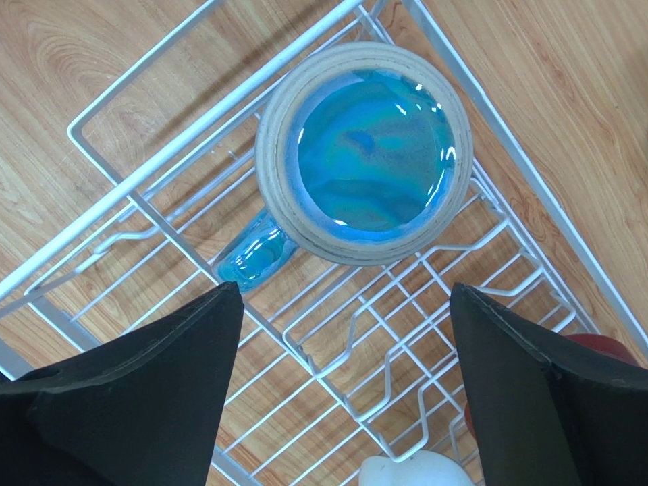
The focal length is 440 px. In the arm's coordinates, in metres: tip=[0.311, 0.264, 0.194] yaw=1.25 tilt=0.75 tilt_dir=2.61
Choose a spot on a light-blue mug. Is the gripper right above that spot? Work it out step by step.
Light-blue mug: pixel (368, 152)
Spot straight below the gripper: (303, 229)
Error right in the image ~ 0.013 m
Error up in the image ~ 0.047 m
Image right, in the arm's axes = (cos(yaw), sin(yaw)) = (cos(1.25), sin(1.25)) = (0.315, 0.949)
Image up, in the arm's axes = (-sin(yaw), cos(yaw)) = (-0.949, 0.315)
Move = error right * image right + error up * image up = 0.013 * (0.315, 0.949) + 0.047 * (-0.949, 0.315) = (-0.041, 0.027) m
Target = tip + move = (0.311, 0.264) + (-0.041, 0.027) = (0.270, 0.291) m
Distance to move = sqrt((-0.041)**2 + 0.027**2) = 0.049 m
Lined up (within 0.02 m)? 0.049 >= 0.02, so no
